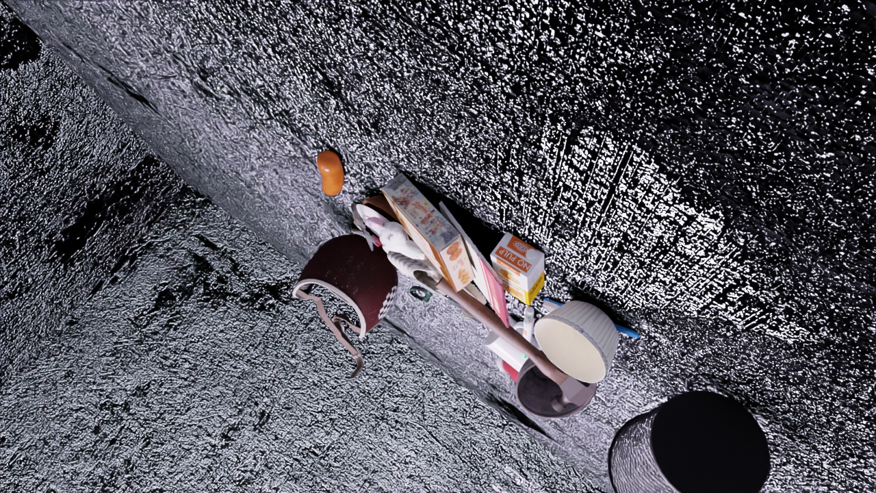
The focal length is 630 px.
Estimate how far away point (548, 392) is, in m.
1.117
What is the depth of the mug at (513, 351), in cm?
120.1
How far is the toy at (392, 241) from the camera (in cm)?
107.1
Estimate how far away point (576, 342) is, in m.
0.837
